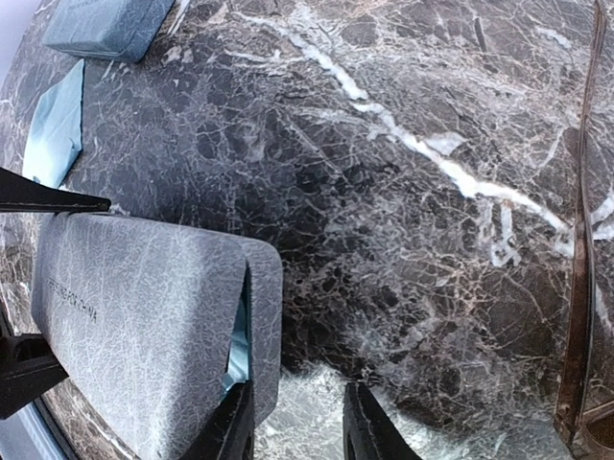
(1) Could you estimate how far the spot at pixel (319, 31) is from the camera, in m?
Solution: Somewhere near 0.126 metres.
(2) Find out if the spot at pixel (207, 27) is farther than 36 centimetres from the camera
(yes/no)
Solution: No
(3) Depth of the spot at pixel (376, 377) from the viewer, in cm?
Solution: Maybe 11.1 centimetres.
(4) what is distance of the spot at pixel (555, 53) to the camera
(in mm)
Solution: About 85 millimetres.
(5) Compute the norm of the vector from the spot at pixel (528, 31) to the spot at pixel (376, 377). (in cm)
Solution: They're about 14.6 centimetres apart.
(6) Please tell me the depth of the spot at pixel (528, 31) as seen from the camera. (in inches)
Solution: 3.5 inches, roughly.
